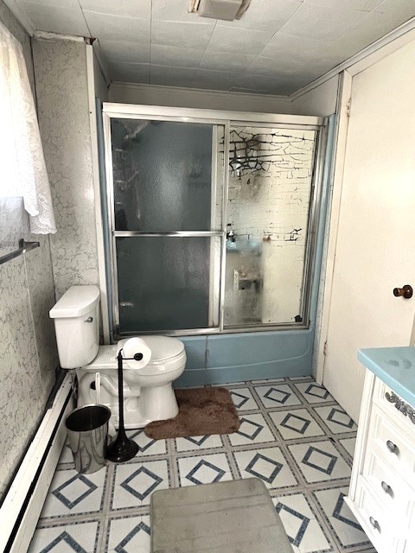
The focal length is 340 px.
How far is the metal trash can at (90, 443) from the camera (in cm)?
165.9
